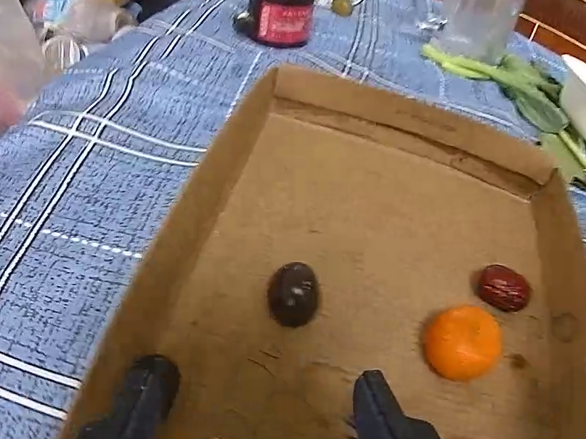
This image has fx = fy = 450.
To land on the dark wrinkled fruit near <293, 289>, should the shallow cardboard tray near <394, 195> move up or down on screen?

Down.

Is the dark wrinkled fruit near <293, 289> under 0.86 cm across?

No.

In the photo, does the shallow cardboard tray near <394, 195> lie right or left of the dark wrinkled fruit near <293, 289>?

Right.

